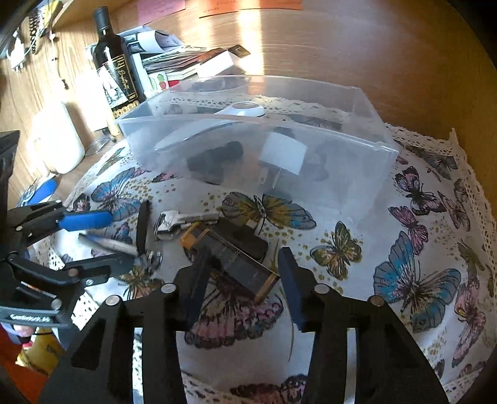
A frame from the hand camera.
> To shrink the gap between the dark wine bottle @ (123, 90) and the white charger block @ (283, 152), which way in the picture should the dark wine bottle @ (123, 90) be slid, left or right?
right
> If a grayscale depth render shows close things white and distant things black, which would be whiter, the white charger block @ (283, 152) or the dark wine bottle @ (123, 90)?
the white charger block
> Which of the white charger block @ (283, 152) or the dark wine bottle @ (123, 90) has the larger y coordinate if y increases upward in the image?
the dark wine bottle
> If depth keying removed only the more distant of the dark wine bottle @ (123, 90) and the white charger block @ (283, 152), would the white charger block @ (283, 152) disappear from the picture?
no
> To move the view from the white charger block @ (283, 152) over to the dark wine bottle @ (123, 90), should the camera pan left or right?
left
